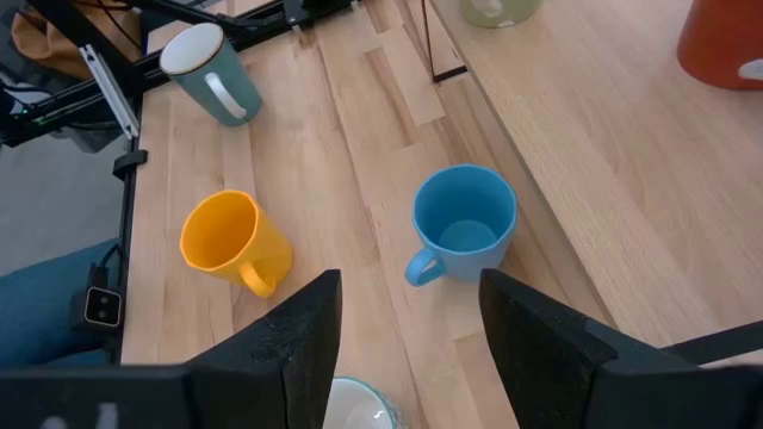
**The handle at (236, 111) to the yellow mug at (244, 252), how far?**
0.271 m.

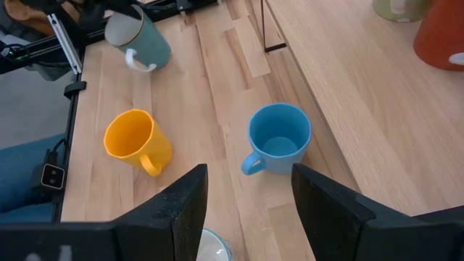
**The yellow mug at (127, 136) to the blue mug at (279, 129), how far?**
0.268 m.

